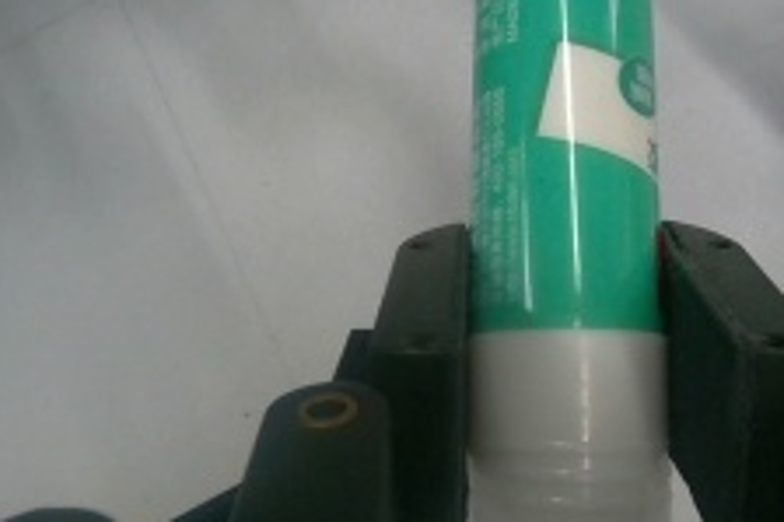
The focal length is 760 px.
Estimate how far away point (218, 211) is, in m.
0.207
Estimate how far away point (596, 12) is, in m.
0.082
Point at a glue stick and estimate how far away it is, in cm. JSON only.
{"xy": [572, 492], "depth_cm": 7.3}
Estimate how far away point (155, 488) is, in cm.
18.1
